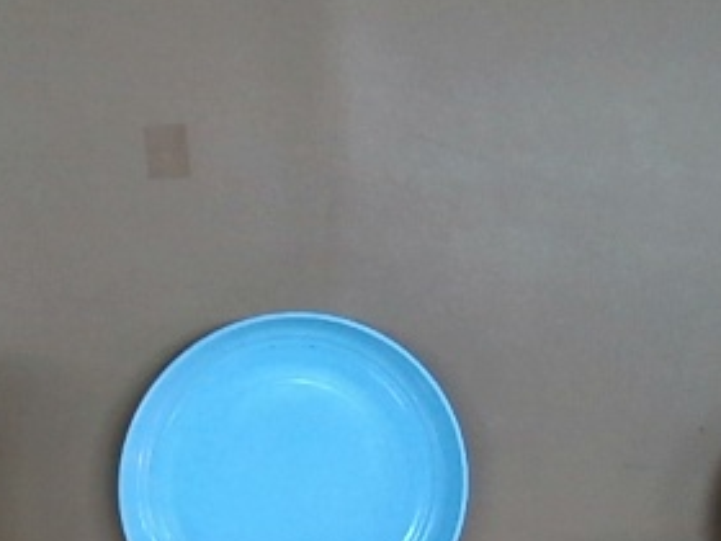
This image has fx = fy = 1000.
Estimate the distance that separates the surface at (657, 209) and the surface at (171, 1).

0.306 meters.

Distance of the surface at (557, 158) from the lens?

0.611 meters.

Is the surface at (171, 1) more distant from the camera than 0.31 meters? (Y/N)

Y.

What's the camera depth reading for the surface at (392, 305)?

0.591 meters.

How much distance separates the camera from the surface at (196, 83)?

0.569 meters.

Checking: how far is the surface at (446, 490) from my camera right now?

0.580 meters.

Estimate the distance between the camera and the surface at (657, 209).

0.623 meters.

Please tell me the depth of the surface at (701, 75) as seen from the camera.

0.629 meters.

